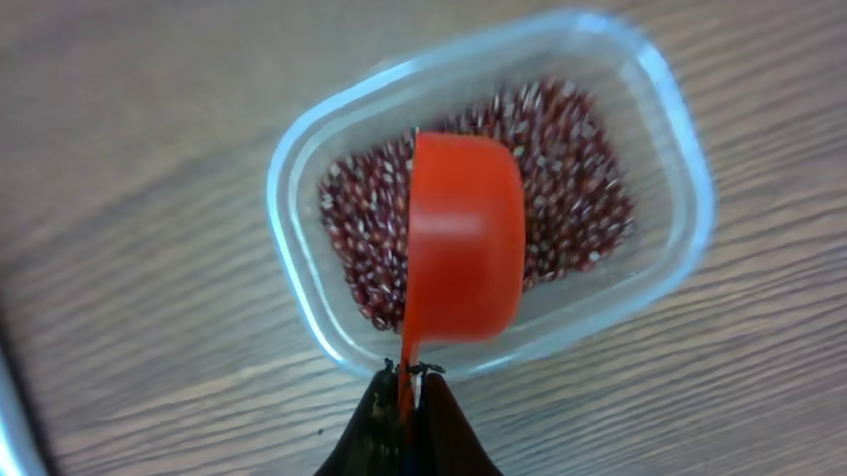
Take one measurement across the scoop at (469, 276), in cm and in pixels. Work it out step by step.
Actual size ~ 2.9 cm
Edges: (408, 273), (521, 279)
Size in the image = sqrt((521 - 408)**2 + (279 - 273)**2) = 113 px
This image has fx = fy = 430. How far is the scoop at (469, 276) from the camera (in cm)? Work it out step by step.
Depth = focal length * actual size / size in the image = 430 * 2.9 / 113 = 11.0 cm
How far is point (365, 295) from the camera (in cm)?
19.5
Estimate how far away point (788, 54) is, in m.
0.228
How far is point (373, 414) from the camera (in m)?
0.071
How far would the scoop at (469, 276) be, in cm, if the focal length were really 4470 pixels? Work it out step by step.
Depth = focal length * actual size / size in the image = 4470 * 2.9 / 113 = 114.7 cm
